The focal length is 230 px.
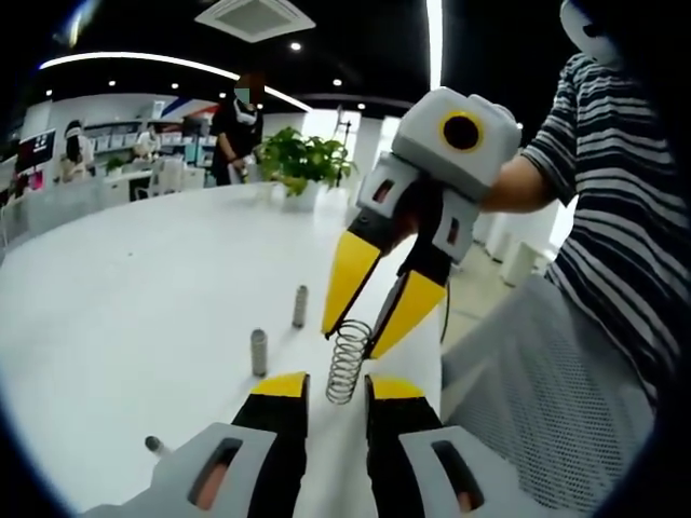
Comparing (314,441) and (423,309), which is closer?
(423,309)

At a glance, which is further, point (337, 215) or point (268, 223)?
point (337, 215)

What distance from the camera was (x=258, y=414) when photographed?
0.066 m

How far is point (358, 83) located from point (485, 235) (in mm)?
4158

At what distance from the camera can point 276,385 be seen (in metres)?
0.085

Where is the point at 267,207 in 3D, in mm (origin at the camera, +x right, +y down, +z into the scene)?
(-294, -238, 842)

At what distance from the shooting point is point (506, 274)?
2.988m

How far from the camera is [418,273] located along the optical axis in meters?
0.109

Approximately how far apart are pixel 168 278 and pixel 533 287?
522 mm

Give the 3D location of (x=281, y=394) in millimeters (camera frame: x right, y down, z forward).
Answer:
(-25, 51, 80)

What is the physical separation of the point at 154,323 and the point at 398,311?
292 millimetres

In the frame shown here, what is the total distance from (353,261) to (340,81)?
16.020 feet

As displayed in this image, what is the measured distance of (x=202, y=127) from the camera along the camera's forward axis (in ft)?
9.085

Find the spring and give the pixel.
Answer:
(347,368)

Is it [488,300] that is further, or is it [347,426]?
[488,300]

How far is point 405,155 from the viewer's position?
0.481 feet

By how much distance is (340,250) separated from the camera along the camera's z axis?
0.107 meters

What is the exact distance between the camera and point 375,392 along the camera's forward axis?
0.277 ft
